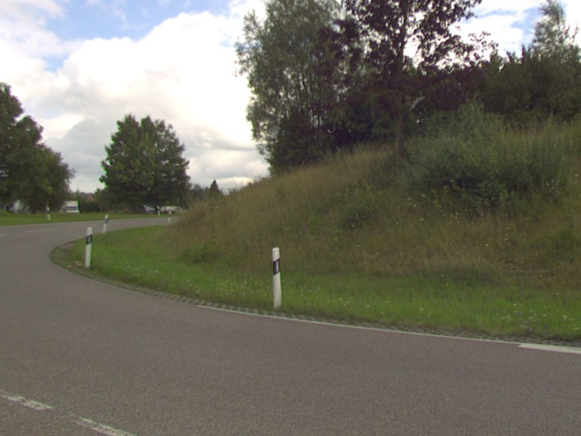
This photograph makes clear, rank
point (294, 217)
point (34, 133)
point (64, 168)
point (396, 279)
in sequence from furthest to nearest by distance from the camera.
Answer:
point (64, 168), point (34, 133), point (294, 217), point (396, 279)

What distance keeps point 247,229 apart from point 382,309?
9.75 m

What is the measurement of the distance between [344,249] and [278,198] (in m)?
6.67

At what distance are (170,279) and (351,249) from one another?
177 inches

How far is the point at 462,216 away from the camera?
15.3 metres

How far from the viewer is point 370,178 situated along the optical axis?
1961 centimetres

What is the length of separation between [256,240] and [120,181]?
2104 inches

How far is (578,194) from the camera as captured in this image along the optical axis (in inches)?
586

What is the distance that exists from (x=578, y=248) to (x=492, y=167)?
3.51 metres

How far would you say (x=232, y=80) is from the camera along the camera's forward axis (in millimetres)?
30288

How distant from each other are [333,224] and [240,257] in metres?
2.83

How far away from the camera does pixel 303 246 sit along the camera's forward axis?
16.9 meters

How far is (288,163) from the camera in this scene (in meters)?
29.4

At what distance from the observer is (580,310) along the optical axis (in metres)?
10.6

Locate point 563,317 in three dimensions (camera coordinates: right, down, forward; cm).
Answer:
(452, 160, 999)

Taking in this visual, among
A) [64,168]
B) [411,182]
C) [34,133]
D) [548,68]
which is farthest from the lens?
[64,168]

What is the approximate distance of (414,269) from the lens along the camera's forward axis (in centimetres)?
1372

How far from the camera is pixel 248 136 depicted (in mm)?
30544

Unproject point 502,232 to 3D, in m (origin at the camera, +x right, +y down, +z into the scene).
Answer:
(4.87, 0.34, 13.90)

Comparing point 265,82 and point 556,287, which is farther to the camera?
point 265,82

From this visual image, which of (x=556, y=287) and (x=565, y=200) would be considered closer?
(x=556, y=287)

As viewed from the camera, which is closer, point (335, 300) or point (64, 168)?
point (335, 300)

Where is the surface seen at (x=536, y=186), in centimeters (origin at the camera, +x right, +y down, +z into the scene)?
(630, -78, 1542)
